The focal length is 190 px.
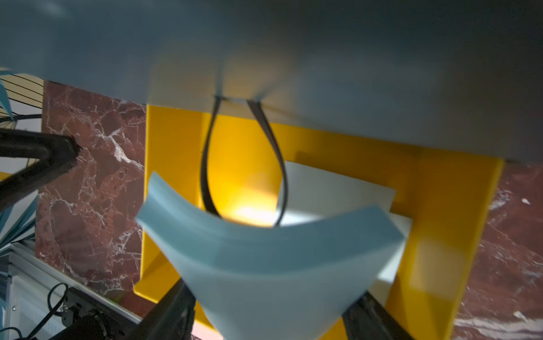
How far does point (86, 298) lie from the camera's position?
35.0cm

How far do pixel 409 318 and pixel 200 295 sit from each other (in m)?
0.127

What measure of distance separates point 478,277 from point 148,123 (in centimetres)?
32.5

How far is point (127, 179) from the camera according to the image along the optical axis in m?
0.320

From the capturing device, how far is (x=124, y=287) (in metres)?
0.334

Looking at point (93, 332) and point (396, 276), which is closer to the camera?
point (396, 276)

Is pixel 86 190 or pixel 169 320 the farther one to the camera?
pixel 86 190

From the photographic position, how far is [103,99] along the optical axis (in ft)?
1.073

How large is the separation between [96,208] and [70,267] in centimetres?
14.3

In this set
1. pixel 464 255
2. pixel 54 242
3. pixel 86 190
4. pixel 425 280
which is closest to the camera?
pixel 464 255

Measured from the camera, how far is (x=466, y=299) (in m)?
0.200

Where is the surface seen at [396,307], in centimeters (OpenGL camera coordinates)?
(8.7, -8.9, -13.7)

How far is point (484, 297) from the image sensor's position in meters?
0.196

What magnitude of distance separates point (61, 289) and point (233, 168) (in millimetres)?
482

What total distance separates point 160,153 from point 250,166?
74 millimetres

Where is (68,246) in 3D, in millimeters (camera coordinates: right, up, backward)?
(-403, -141, -372)

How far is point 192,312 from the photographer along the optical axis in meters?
0.087

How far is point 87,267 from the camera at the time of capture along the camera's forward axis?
1.179 feet

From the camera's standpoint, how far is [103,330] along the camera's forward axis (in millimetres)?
326

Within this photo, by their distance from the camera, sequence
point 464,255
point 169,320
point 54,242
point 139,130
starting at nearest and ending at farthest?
point 169,320 → point 464,255 → point 139,130 → point 54,242

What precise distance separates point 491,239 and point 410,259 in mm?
133

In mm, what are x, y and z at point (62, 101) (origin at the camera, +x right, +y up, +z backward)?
(-401, 122, -357)

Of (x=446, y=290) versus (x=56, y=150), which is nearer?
(x=446, y=290)
